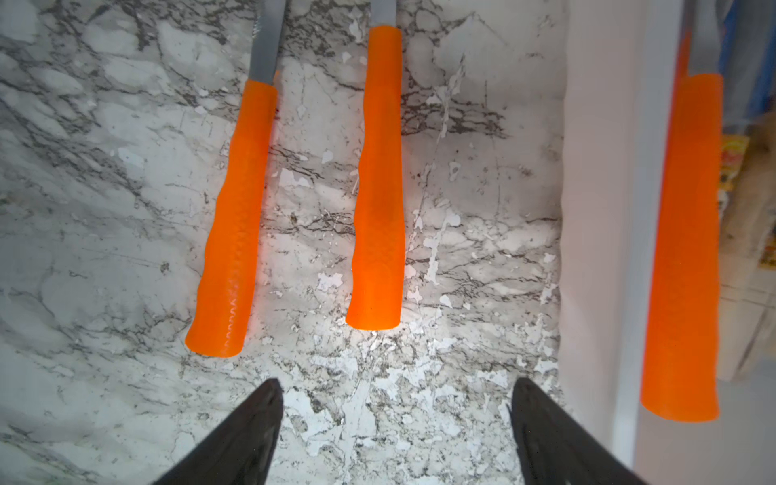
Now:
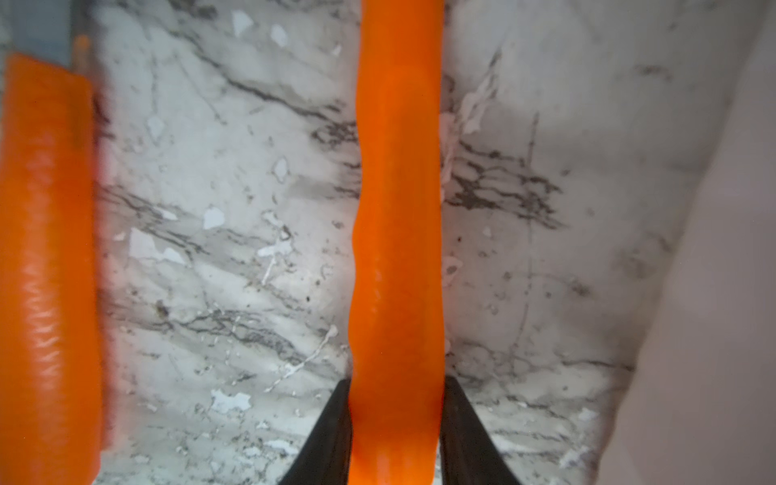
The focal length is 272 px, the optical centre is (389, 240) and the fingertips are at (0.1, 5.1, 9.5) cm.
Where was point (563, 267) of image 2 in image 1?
[514, 160]
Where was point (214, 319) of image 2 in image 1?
[324, 221]
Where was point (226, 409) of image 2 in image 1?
[327, 287]
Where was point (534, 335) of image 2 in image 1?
[507, 205]
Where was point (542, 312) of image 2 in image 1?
[508, 189]
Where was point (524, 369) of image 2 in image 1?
[504, 229]
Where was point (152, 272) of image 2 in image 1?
[291, 194]
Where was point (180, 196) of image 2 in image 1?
[310, 146]
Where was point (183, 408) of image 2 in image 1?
[299, 290]
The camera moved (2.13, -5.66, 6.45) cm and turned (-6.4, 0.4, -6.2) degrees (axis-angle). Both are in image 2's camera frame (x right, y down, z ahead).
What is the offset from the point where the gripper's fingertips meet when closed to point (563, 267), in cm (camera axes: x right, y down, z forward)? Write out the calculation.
In image 1: (514, 160)
Lens distortion: small, but non-square pixels can throw off triangulation
Depth: about 7.8 cm
Right of the camera = (x - centre x) * depth / focal length = (563 - 389) * 7.8 / 272 = 5.0 cm
Down from the camera = (y - centre y) * depth / focal length = (267 - 240) * 7.8 / 272 = 0.8 cm
From the fingertips = (right, down, depth) - fingertips = (5.0, 0.8, 7.8) - (0.1, 5.1, 9.5) = (4.9, -4.3, -1.7) cm
Between the fingers? no
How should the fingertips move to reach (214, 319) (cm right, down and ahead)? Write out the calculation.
In image 1: (324, 221)
Lens distortion: small
With the camera's turn undone = (324, 221) rotated by (6.4, -0.4, 6.2) degrees = (325, 183)
Shift in y = 183 - 319 = -136 px
Pixels from centre = 183 - 240 = -57 px
Depth = (focal length * move down - pixels from centre * move ahead) / shift = (272 * (-5.66) - (-57) * 6.45) / (-136) = (-1539.52 - (-367.65)) / (-136) = -1171.87 / (-136) = 8.6 cm
Right of the camera: about -5.5 cm
Down from the camera: about 2.3 cm
From the fingertips = (right, down, depth) - fingertips = (-5.5, 2.3, 8.6) - (0.1, 5.1, 9.5) = (-5.6, -2.8, -0.9) cm
Between the fingers? no
